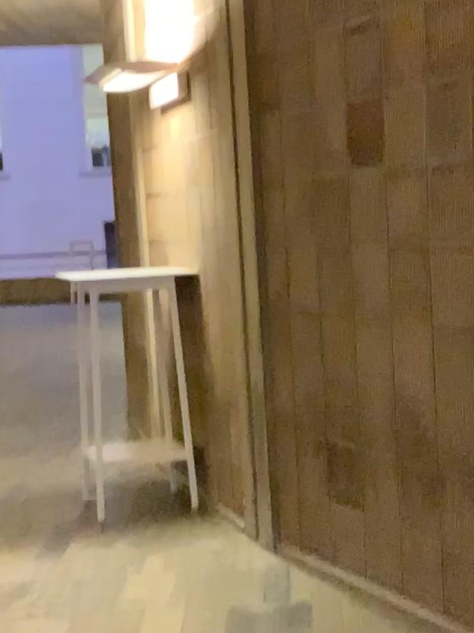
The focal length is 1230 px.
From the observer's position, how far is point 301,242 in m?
4.68

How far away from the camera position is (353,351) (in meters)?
4.40

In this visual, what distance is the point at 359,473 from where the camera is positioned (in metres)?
4.45

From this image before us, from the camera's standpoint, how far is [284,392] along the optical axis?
4.95 m

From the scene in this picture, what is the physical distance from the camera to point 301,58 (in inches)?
181

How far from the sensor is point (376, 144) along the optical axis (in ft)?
13.6
